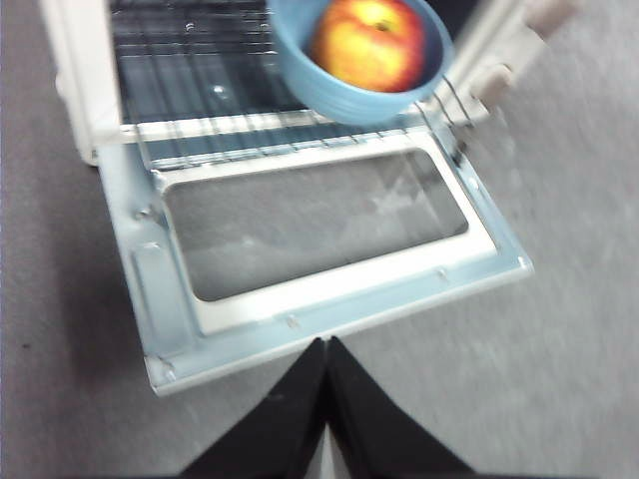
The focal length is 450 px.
[request] How long would a straight line from the door at (329, 289) to the bowl at (319, 95) be?
A) 21 cm B) 13 cm
[reply] B
[request] Estimate depth: pixel (524, 425).
A) 65 cm B) 35 cm
[reply] B
[request] Measure pixel (100, 293) to pixel (558, 47), straight line.
A) 66 cm B) 20 cm C) 36 cm D) 11 cm
[reply] A
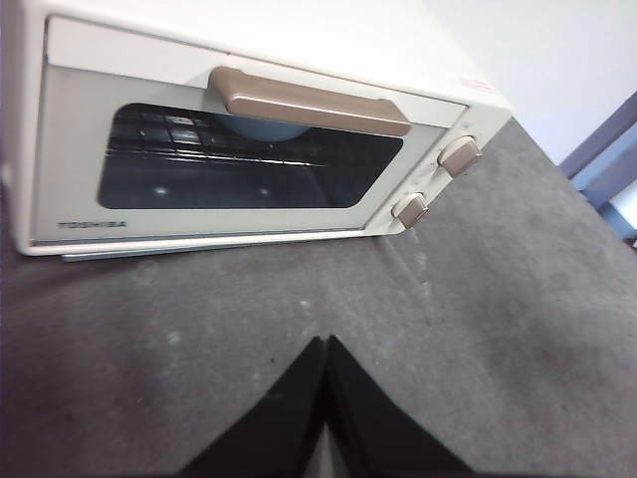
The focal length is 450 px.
[request] How long would a straight line from the beige handle at (308, 103) to pixel (191, 230) be?
A) 16 cm B) 23 cm
[reply] A
[request] Estimate depth: pixel (288, 116).
A) 25 cm B) 74 cm C) 43 cm
[reply] A
[request] Measure pixel (66, 118) to pixel (371, 80), straight line.
A) 33 cm B) 18 cm
[reply] B
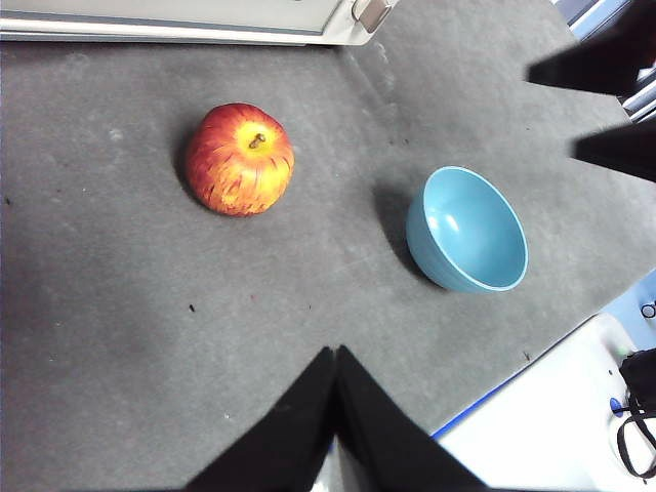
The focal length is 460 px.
[request] How long would a straight line from the blue bowl at (468, 231) to pixel (398, 126) be?
A) 14 cm B) 6 cm C) 4 cm D) 9 cm
[reply] A
[request] Estimate depth: the blue bowl at (468, 231).
A) 83 cm B) 146 cm C) 47 cm D) 27 cm
[reply] C
[request] Measure pixel (579, 312) to pixel (320, 208), straight line.
A) 47 cm B) 34 cm
[reply] B
